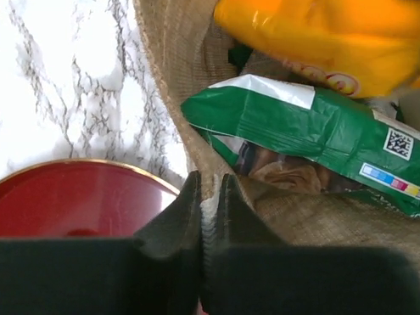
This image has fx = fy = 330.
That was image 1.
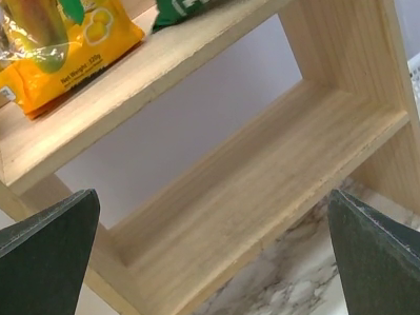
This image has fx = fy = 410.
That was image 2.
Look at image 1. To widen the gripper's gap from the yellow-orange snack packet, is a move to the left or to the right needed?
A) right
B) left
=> B) left
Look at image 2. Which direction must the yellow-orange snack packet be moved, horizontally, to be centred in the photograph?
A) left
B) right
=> B) right
